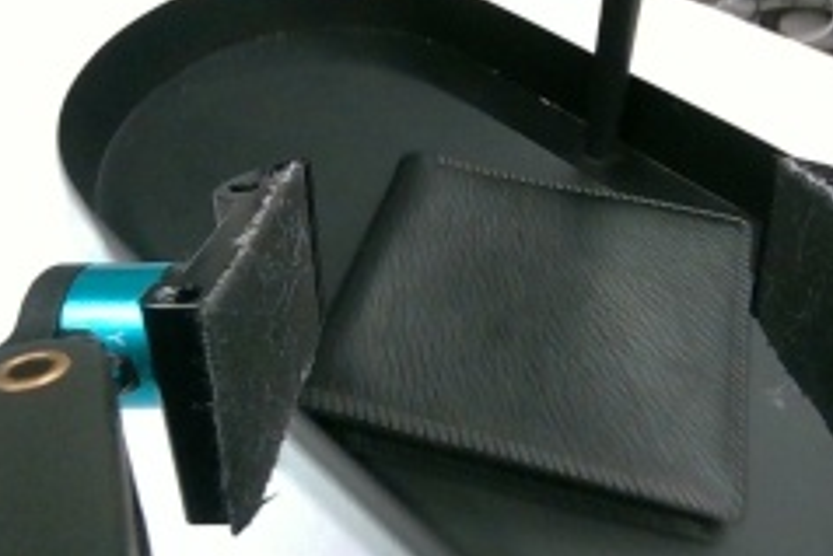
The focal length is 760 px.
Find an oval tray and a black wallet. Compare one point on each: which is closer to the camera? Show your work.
Oval tray: pixel (173, 99), depth ≈ 28.3 cm
Black wallet: pixel (551, 326), depth ≈ 20.4 cm
Depths: 20.4 < 28.3
Answer: black wallet
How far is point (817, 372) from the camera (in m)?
0.101
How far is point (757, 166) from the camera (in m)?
0.236
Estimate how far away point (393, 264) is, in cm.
21.6
